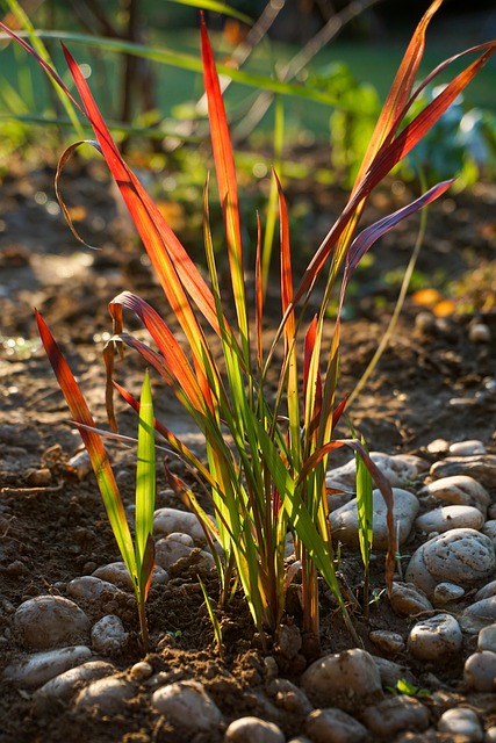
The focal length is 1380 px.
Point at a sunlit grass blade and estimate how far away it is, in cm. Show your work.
Position in the image: (92, 446)
Endpoints: (36, 311), (134, 574)
Apparent size = √((134 - 36)² + (574 - 311)²) = 281 px
Physical size ≈ 18.1 cm
Distance = focal length · physical size / apparent size = 1380 · 18.1 / 281 = 88.9 cm
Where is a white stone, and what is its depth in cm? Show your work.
Position in the image: (387, 467)
Endpoints: (325, 477), (428, 466)
Apparent size = √((428 - 325)² + (477 - 466)²) = 104 px
Physical size ≈ 8.5 cm
Distance = focal length · physical size / apparent size = 1380 · 8.5 / 104 = 112.8 cm
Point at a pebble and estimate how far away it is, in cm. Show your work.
Position in the image: (379, 519)
Endpoints: (331, 529), (418, 507)
Apparent size = √((418 - 331)² + (529 - 507)²) = 90 px
Physical size ≈ 6.9 cm
Distance = focal length · physical size / apparent size = 1380 · 6.9 / 90 = 105.8 cm
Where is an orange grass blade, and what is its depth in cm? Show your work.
Position in the image: (225, 181)
Endpoints: (201, 17), (246, 359)
Apparent size = √((246 - 201)² + (359 - 17)²) = 345 px
Physical size ≈ 21.7 cm
Distance = focal length · physical size / apparent size = 1380 · 21.7 / 345 = 86.8 cm
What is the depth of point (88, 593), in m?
0.98
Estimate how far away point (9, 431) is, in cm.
122.9
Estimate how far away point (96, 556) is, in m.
1.04
